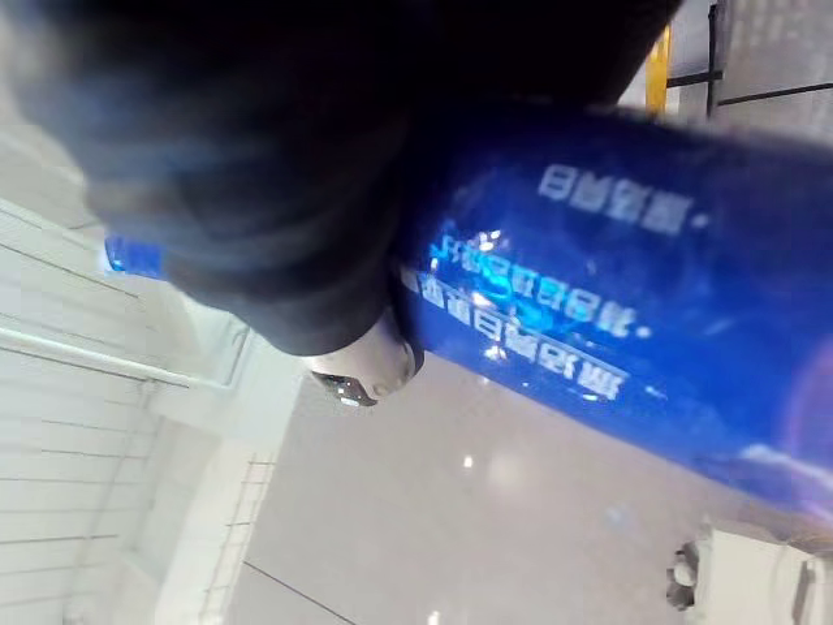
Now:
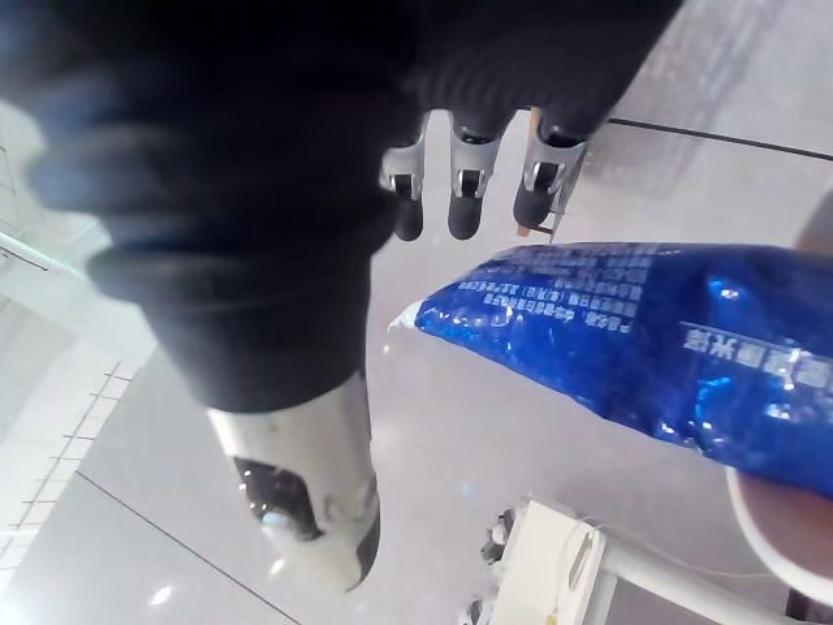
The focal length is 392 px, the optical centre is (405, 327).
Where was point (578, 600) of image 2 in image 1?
out of view
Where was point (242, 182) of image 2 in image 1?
on the gripper
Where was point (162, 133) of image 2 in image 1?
on the gripper
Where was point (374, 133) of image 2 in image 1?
on the gripper
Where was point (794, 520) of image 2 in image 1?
out of view
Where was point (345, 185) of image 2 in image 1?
on the gripper
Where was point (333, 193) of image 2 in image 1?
on the gripper
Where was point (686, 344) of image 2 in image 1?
moved
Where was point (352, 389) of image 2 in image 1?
on the gripper
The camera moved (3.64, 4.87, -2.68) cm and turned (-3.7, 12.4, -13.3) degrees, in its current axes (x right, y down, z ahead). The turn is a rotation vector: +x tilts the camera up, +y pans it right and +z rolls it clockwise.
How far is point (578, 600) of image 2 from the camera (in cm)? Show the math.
Same point in image 1: out of view, so can't triangulate
Estimated depth ≈ 72.6 cm
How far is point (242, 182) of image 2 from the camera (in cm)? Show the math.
Same point in image 1: it moves with the camera, so can't triangulate
Estimated depth ≈ 5.0 cm
